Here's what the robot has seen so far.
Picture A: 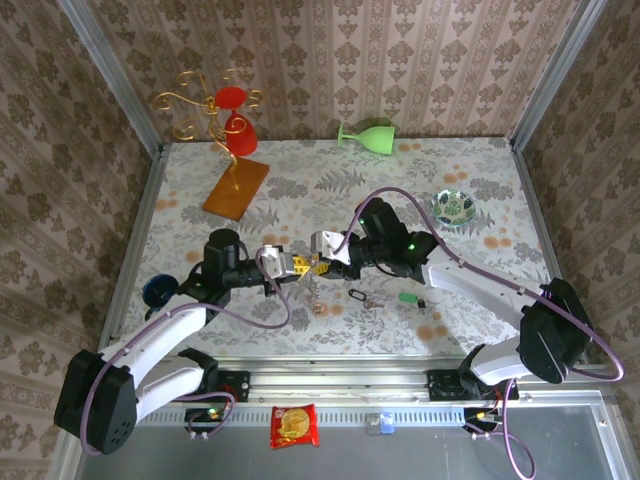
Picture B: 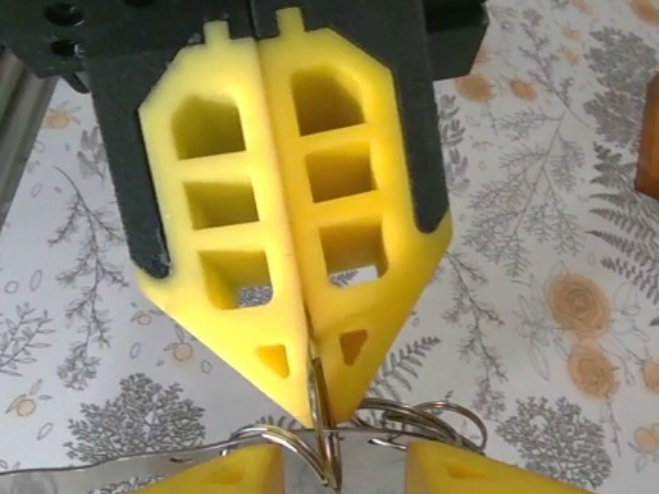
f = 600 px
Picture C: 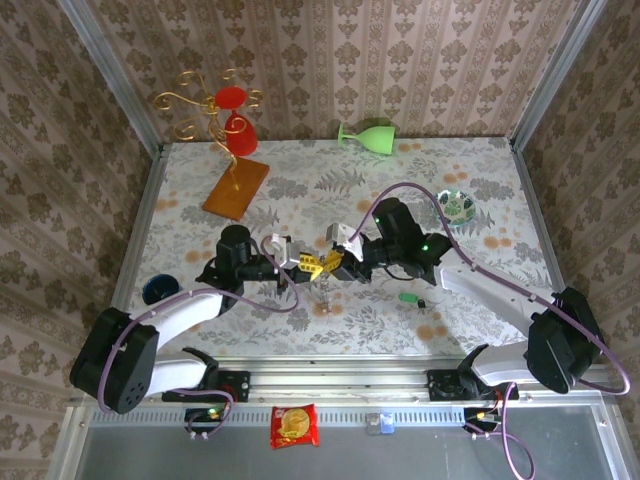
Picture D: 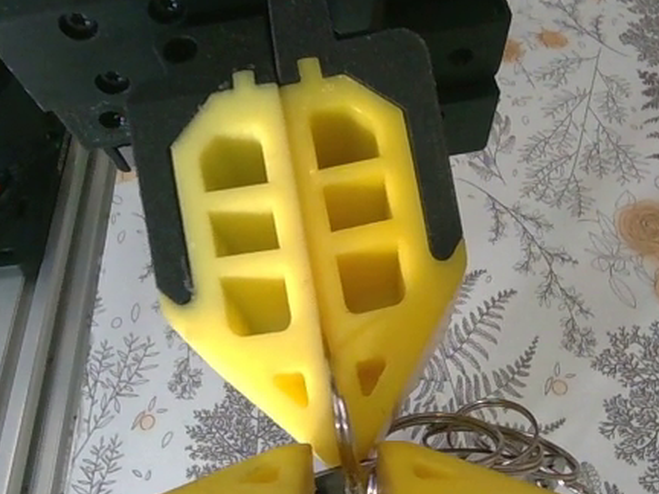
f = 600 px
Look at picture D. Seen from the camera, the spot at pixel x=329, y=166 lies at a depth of 10.7cm.
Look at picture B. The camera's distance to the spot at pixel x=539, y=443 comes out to 29.7cm.
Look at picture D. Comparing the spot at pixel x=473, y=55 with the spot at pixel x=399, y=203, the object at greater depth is the spot at pixel x=473, y=55.
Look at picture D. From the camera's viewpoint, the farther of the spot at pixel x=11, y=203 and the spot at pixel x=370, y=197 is the spot at pixel x=11, y=203.
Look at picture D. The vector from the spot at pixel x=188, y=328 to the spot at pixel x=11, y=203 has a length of 33.0cm.
